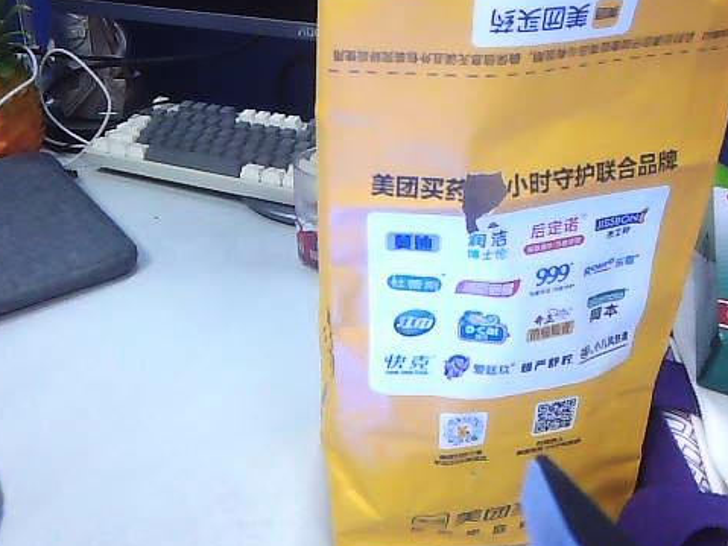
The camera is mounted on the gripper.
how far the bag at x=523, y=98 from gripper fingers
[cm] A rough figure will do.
17 cm

